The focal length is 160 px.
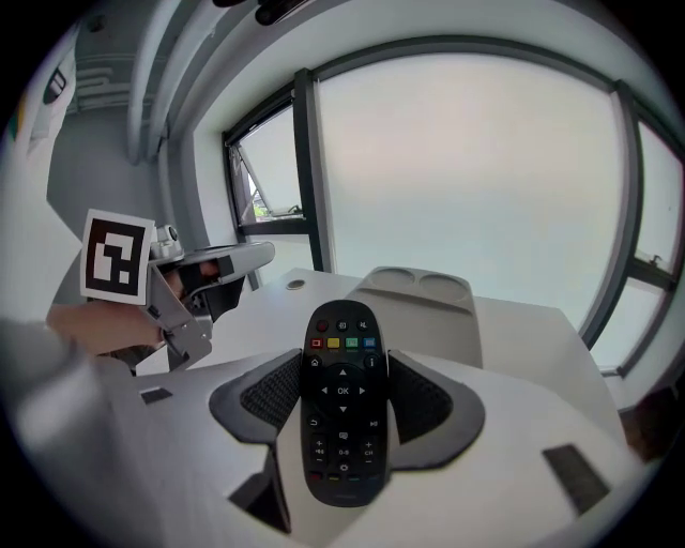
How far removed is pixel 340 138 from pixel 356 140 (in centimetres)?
9.0

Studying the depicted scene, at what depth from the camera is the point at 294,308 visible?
38.8cm

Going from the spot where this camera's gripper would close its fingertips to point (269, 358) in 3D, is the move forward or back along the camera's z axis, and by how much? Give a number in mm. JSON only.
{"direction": "back", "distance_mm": 19}

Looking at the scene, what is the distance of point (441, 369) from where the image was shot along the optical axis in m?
0.071

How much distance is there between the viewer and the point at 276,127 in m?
0.815

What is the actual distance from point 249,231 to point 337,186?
2.954 ft

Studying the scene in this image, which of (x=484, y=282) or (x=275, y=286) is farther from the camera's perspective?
(x=484, y=282)

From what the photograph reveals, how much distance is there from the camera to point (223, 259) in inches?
5.35

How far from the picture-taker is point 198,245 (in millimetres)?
1256

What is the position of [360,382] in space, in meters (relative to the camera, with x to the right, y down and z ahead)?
(0.010, 0.070, 0.091)

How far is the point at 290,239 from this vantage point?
3.583 ft

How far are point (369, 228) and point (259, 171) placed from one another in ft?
3.759

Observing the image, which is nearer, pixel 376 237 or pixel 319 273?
pixel 319 273

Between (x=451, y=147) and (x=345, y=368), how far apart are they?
2.607 feet

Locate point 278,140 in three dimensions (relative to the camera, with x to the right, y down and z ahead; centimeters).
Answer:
(-44.8, -89.8, 87.8)

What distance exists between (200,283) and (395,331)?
22.1cm

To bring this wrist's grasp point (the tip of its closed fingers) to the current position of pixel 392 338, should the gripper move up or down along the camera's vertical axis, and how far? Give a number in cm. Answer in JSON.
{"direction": "down", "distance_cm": 2.5}

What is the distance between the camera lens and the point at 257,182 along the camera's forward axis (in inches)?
50.12

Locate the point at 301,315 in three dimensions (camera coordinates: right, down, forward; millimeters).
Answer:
(-102, 101, 366)

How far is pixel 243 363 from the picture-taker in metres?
0.075

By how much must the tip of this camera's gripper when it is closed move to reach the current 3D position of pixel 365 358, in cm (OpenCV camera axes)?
(2.1, 0.3, -0.9)

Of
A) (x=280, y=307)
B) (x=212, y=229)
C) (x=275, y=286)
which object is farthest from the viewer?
(x=212, y=229)

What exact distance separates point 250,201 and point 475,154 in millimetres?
1631

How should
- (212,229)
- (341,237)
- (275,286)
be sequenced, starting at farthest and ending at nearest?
(212,229)
(341,237)
(275,286)

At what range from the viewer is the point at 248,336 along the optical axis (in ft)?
1.007

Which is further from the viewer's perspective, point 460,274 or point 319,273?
point 460,274

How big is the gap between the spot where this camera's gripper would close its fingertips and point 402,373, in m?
0.048
